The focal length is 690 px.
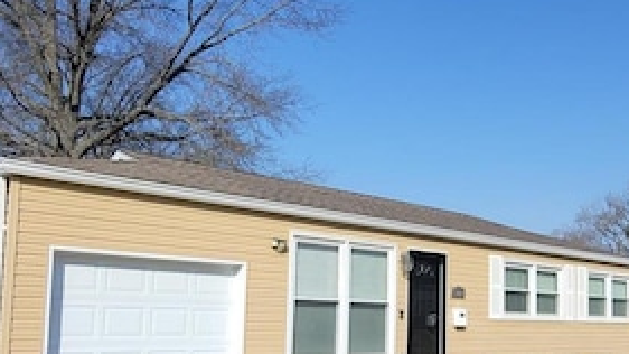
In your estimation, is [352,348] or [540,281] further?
[540,281]

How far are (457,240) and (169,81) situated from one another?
14.0 metres

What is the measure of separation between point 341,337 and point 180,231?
2817 millimetres

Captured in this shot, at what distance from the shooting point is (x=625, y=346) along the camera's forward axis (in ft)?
47.6

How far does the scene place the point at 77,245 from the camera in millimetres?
7308

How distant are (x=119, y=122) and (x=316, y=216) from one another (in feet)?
46.1

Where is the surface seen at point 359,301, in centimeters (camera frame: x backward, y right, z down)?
(-974, 65, 181)

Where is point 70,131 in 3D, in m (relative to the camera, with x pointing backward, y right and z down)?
(-21.30, -7.37, -1.30)

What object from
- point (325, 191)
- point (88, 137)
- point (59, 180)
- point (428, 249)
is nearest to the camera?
point (59, 180)

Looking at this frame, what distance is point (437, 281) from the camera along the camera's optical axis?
1088 centimetres

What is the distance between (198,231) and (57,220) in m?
1.66

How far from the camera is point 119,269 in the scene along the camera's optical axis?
7.65 metres

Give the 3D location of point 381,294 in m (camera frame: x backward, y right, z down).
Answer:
(-10.02, 1.00, 1.76)

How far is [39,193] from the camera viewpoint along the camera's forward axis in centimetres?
715

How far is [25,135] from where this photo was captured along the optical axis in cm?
2171

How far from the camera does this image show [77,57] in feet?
71.3

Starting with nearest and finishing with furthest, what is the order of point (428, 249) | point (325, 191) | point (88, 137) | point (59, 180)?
1. point (59, 180)
2. point (428, 249)
3. point (325, 191)
4. point (88, 137)

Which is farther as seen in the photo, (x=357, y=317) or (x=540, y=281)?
(x=540, y=281)

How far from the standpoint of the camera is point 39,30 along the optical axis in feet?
70.9

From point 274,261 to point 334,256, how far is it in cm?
108

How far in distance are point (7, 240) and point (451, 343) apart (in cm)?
695

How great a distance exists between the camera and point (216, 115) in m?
21.6
